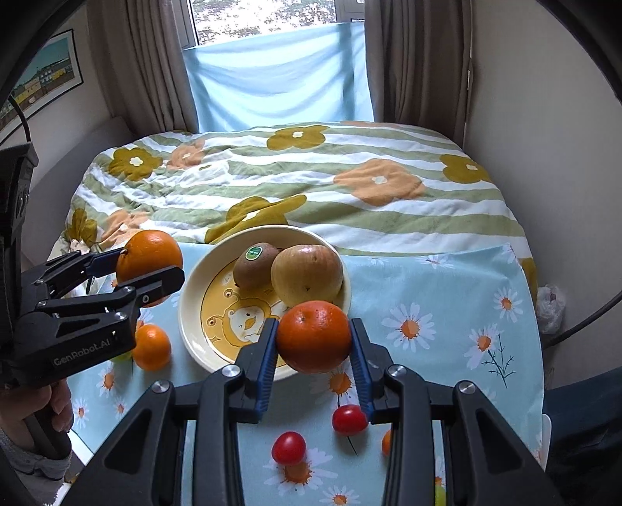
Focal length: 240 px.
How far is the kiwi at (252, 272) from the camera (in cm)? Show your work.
Real size: about 6.0 cm
Edges: (246, 290), (264, 242)
Size in the image = sqrt((264 - 246)^2 + (290 - 242)^2) = 51 px
Depth = focal length * real size / size in the image = 240 * 6.0 / 51 = 28.2 cm
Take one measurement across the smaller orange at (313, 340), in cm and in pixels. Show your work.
Real size: about 3.4 cm
Edges: (310, 300), (316, 373)
Size in the image = sqrt((316 - 310)^2 + (373 - 300)^2) = 73 px
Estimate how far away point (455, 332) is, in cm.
22.9
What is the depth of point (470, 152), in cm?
95.8
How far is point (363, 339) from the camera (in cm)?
9.6
